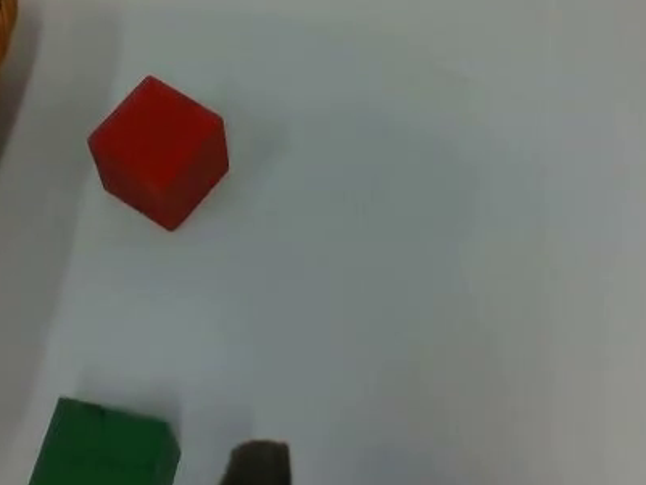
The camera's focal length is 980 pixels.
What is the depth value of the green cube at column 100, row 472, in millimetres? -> ~405 mm.
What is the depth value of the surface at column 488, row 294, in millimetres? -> ~499 mm.
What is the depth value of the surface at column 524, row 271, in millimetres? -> ~505 mm.
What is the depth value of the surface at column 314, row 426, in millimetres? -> ~466 mm.
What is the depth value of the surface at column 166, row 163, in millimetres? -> ~477 mm.
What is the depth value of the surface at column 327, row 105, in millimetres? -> ~553 mm.
